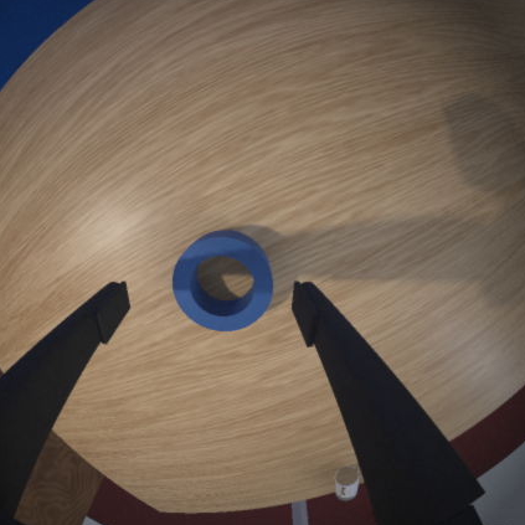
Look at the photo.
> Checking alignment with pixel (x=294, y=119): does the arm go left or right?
right
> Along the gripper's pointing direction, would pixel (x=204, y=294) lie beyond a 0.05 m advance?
no
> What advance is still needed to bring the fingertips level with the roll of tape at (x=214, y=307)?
0.023 m
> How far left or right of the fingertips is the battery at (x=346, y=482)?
0.124 m to the right
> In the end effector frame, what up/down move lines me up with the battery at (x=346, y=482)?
0.216 m down
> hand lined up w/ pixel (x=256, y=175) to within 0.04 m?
no
